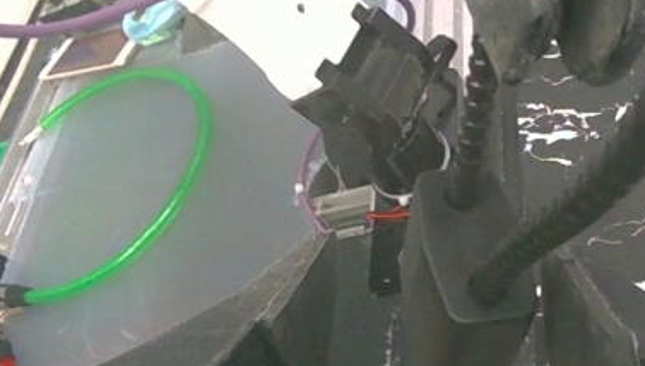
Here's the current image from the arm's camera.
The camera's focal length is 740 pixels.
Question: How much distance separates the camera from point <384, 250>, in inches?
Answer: 21.4in.

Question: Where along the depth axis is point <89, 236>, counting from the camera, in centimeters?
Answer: 75.2cm.

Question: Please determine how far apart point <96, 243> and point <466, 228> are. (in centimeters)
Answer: 64.9cm.

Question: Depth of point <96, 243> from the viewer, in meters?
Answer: 0.740m.

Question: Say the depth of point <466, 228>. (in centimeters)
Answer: 13.6cm.

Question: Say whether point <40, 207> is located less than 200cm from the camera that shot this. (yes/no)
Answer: Yes.

